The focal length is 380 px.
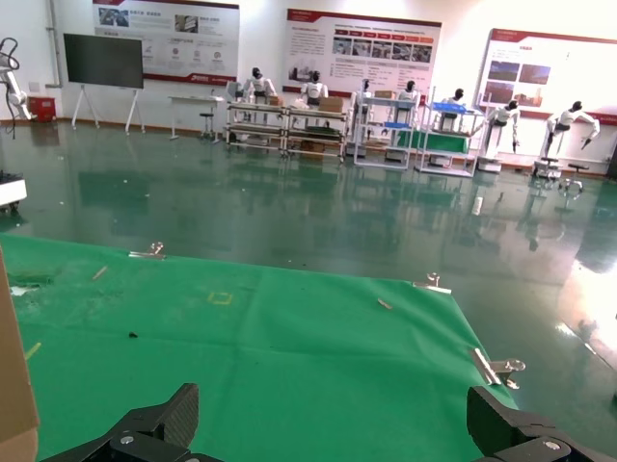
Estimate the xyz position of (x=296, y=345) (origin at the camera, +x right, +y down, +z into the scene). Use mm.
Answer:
(-21, 168, 568)

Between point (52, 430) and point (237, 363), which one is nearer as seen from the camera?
point (52, 430)

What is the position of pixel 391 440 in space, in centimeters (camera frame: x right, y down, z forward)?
(9.2, 23.4, 42.2)

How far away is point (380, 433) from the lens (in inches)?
16.89

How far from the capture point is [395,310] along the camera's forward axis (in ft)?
2.254

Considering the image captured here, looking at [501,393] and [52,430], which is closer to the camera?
[52,430]

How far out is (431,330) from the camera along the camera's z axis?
2.073ft

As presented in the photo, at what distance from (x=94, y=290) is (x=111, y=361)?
20.3cm

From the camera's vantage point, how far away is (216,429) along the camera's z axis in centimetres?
41.3

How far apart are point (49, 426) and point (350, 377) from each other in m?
0.349

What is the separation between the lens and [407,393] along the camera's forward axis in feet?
1.622

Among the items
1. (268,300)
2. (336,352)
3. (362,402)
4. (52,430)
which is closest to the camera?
(52,430)

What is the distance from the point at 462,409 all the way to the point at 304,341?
0.234 meters

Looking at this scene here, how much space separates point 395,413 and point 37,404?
0.412 m

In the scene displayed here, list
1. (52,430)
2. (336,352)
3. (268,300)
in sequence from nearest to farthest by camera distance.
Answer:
(52,430) < (336,352) < (268,300)

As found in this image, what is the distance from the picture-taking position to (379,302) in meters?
0.708

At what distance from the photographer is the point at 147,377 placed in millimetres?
472

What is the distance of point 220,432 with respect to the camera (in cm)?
40.9

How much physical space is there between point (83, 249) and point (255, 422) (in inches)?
22.84

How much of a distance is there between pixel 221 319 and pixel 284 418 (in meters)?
0.222

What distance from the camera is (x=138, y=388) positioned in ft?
1.493

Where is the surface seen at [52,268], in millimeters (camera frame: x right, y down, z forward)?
(-485, 65, 702)
